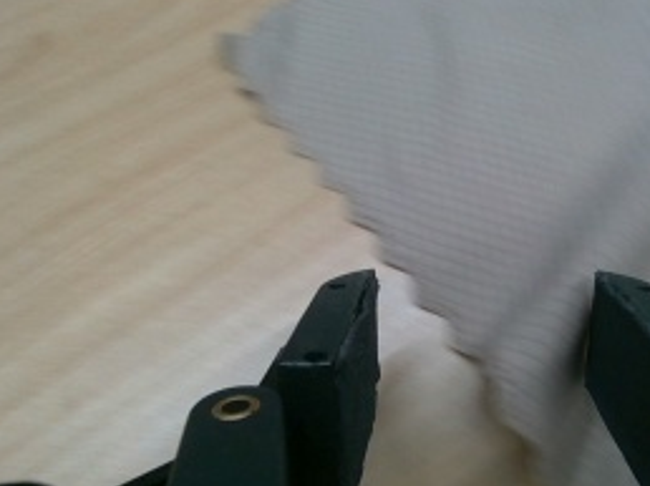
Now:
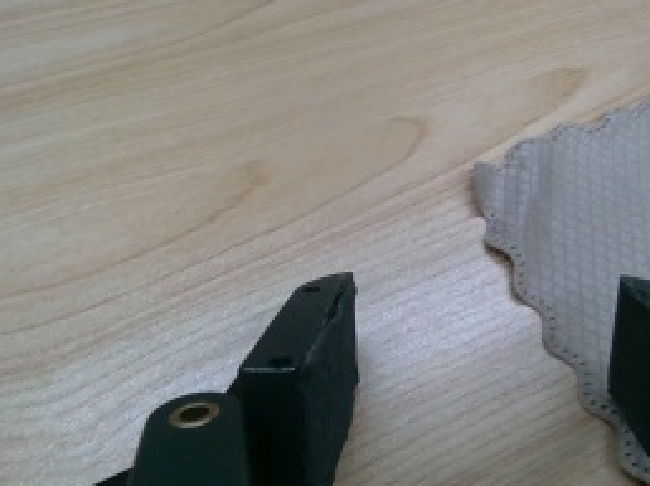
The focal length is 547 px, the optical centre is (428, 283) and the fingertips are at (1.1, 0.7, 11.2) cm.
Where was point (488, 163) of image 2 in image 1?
[238, 35]
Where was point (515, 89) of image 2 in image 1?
out of view
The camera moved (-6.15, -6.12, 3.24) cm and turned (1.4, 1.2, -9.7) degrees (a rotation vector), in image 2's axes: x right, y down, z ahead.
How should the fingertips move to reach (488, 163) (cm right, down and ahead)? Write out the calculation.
In image 1: (238, 35)
Lens distortion: small
With the camera's turn undone = (238, 35) rotated by (-1.4, -1.2, 9.7) degrees = (271, 20)
Shift in x = 271 − 488 = -217 px
Pixels from centre = 271 − 428 = -157 px
Depth = (focal length × move right − pixels from centre × move ahead) ÷ shift = (547 × (-6.15) − (-157) × 3.24) ÷ (-217) = (-3364.05 − (-508.68)) ÷ (-217) = -2855.37 ÷ (-217) = 13.2 cm
Right of the camera = (x − centre x) × depth ÷ focal length = (488 − 428) × 13.2 ÷ 547 = 1.4 cm
Down from the camera = (y − centre y) × depth ÷ focal length = (163 − 283) × 13.2 ÷ 547 = -2.9 cm
From the fingertips = (right, down, depth) − fingertips = (1.4, -2.9, 13.2) − (1.1, 0.7, 11.2) = (0.3, -3.6, 2.0) cm
Between the fingers? no
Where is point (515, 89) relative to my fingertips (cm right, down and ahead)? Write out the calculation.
In image 1: out of view, so can't triangulate
Depth ≈ 14.9 cm
Right of the camera = (x − centre x) × depth ÷ focal length = (515 − 428) × 14.9 ÷ 547 = 2.4 cm
Down from the camera = (y − centre y) × depth ÷ focal length = (89 − 283) × 14.9 ÷ 547 = -5.3 cm
From the fingertips = (right, down, depth) − fingertips = (2.4, -5.3, 14.9) − (1.1, 0.7, 11.2) = (1.3, -6.0, 3.7) cm
Between the fingers? no
